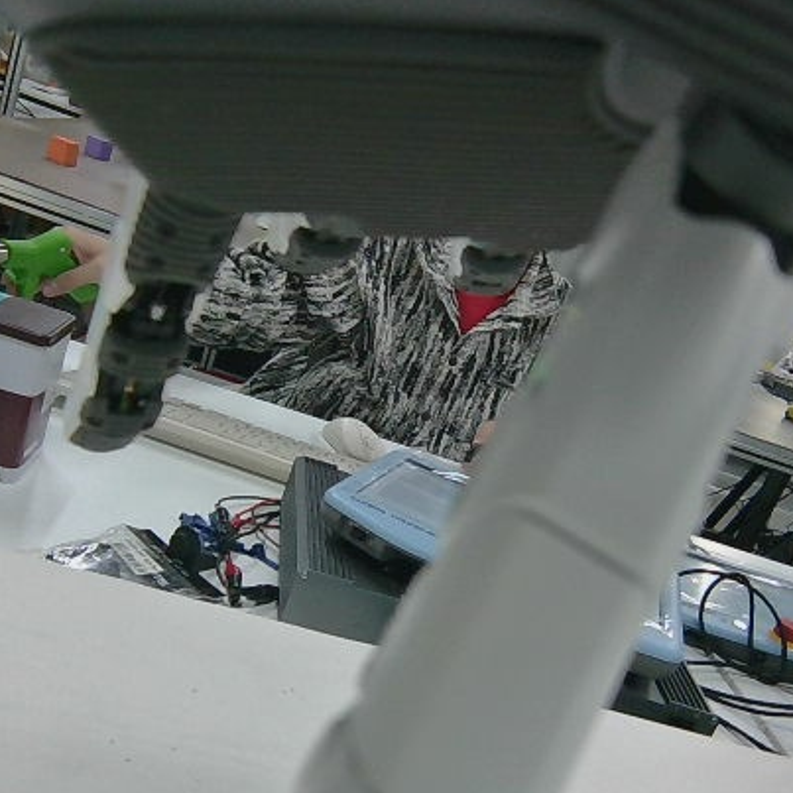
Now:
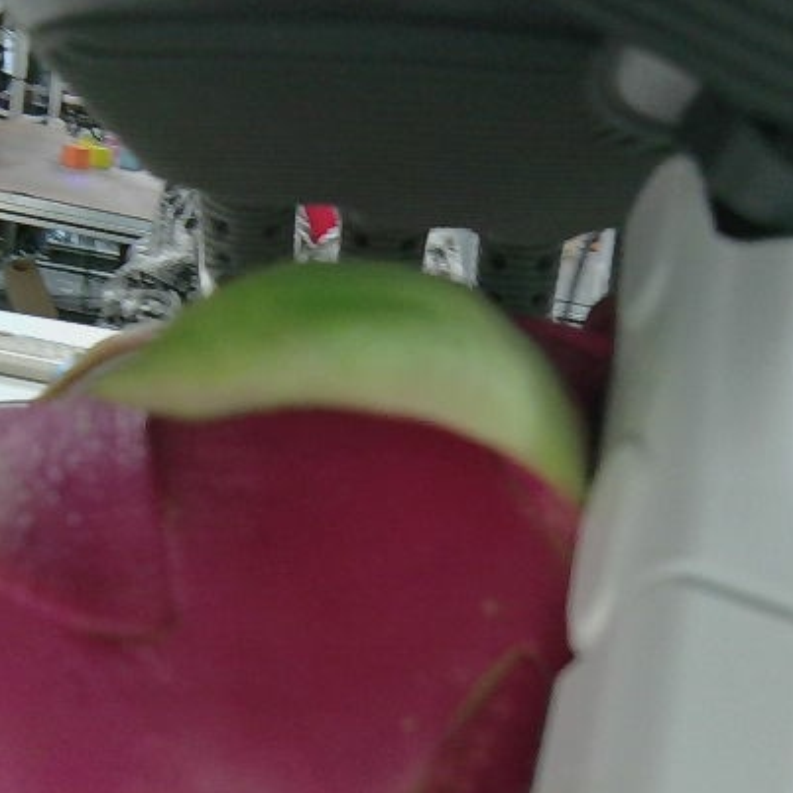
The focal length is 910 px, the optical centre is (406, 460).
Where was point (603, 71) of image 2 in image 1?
on the gripper
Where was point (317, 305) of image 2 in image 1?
out of view
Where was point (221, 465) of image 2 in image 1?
out of view
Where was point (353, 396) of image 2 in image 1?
out of view
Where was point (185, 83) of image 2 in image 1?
on the gripper
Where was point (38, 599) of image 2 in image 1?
out of view
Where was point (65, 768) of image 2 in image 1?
out of view
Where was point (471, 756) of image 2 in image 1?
out of view
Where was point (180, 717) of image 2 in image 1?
out of view
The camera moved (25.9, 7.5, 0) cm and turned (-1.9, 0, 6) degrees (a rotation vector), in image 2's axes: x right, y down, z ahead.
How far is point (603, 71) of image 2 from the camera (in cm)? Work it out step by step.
Same point in image 1: it moves with the camera, so can't triangulate
Estimated depth ≈ 7.3 cm
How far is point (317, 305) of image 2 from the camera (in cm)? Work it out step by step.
Same point in image 1: out of view, so can't triangulate
Estimated depth ≈ 8.2 cm
